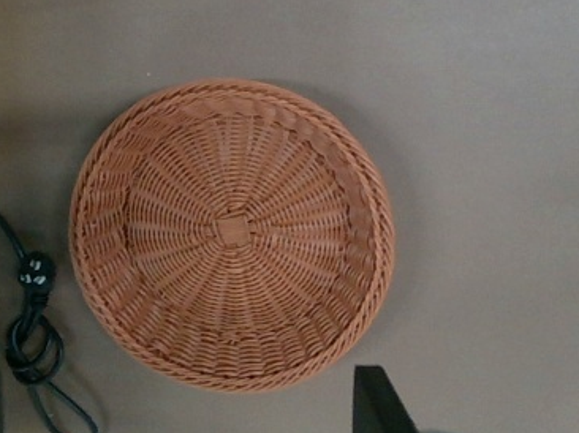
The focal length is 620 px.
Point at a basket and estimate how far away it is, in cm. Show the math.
Position in the image: (234, 229)
Endpoints: (71, 235), (393, 235)
Size in the image = 393 − 71 = 322 px
Real size ≈ 29.3 cm
Depth = focal length × real size ÷ size in the image = 620 × 29.3 ÷ 322 = 56.4 cm
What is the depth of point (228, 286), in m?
0.599
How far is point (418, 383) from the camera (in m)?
0.611
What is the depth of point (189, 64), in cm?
58.6
